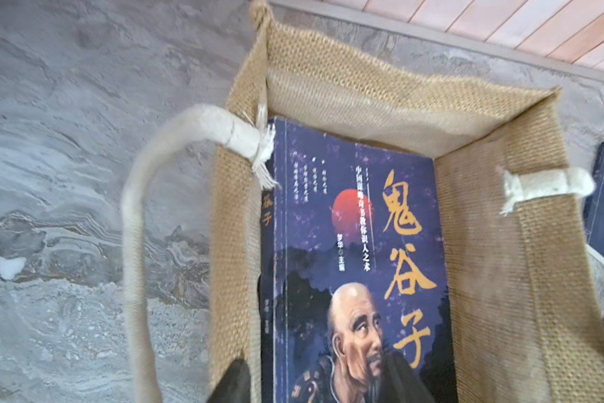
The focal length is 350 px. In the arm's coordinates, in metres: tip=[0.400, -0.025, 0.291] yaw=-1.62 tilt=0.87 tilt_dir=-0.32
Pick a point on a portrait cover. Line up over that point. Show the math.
Portrait cover: at (368, 227)
Where the gripper would land: (230, 327)
Gap right in the image ≈ 0.074 m
Gap up in the image ≈ 0.063 m
Image right, in the arm's axes = (cos(yaw), sin(yaw)) = (cos(-1.62), sin(-1.62)) = (-0.049, -0.999)
Image up, in the arm's axes = (-sin(yaw), cos(yaw)) = (0.999, -0.049)
Move = gap right × image right + gap up × image up = 0.074 × (-0.049, -0.999) + 0.063 × (0.999, -0.049) = (0.059, -0.077) m
New position = tip + move = (0.400, -0.025) + (0.059, -0.077) = (0.459, -0.102) m
Distance to move = √(0.059² + (-0.077)²) = 0.097 m
Already lined up (within 0.02 m)? 0.097 ≥ 0.02, so no
